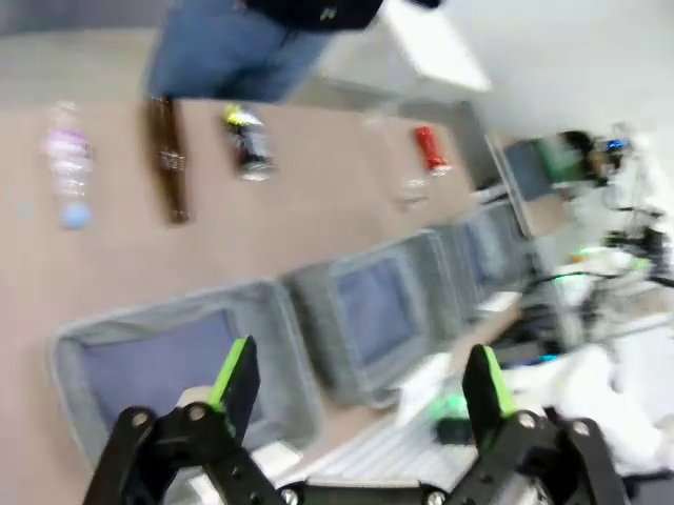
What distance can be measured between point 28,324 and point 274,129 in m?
0.514

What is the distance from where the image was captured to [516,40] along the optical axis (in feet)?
7.831

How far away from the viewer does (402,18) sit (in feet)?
3.984

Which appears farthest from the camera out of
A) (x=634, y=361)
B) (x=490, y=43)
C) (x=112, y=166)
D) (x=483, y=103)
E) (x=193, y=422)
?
(x=483, y=103)

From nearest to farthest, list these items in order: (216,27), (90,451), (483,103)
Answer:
(90,451), (216,27), (483,103)

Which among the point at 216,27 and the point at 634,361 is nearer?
the point at 216,27

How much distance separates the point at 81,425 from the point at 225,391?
1.144ft

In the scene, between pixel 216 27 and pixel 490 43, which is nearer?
pixel 216 27

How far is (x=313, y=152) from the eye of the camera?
2.326ft

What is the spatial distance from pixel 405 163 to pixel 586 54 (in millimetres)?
2511

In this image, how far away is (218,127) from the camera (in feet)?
1.940

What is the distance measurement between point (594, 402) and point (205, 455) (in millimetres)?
875

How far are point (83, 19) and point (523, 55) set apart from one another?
295.6cm

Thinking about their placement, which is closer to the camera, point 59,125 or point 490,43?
point 59,125

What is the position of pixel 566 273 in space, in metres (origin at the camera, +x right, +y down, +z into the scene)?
(1.136, 0.074, 1.657)

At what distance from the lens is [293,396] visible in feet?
1.592

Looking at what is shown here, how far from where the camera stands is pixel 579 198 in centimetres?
225.5

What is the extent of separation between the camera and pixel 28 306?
1.145ft

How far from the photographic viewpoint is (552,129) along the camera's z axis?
8.943 ft

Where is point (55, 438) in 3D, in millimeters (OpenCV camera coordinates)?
(-330, 212, 324)

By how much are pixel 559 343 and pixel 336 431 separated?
163.4 centimetres

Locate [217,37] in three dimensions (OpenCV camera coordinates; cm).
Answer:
(-22.0, -40.7, 59.9)

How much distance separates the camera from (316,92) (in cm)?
201.8
